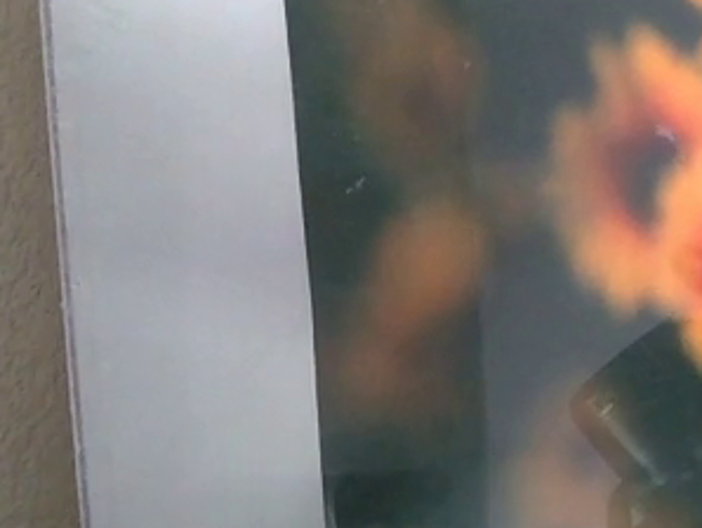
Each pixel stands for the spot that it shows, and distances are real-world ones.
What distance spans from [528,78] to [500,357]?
3.9 centimetres

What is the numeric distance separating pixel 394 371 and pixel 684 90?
6.6 cm

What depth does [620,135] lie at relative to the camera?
0.442 feet

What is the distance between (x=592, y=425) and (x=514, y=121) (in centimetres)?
4.5

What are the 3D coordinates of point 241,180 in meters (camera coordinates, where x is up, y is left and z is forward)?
(0.010, 0.013, 0.113)

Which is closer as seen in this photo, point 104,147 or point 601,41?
point 104,147

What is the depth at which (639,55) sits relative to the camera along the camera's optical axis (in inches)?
5.40

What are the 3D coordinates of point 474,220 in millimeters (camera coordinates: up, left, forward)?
(6, -17, 124)

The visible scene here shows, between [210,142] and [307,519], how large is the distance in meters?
0.046

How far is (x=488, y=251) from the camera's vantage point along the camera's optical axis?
12.4 cm

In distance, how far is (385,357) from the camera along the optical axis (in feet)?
0.386

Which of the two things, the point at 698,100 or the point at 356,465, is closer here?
the point at 356,465

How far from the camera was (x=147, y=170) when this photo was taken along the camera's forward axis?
0.109 meters

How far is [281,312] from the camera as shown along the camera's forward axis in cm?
11.3

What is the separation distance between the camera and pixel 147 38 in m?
0.110

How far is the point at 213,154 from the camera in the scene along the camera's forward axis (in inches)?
4.40

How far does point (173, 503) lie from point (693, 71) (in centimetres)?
10.0

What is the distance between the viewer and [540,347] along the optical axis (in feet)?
0.416

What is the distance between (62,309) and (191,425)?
0.019 m

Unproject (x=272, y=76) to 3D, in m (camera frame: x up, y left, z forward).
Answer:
(0.022, 0.009, 0.115)

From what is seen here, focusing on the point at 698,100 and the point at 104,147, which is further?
the point at 698,100
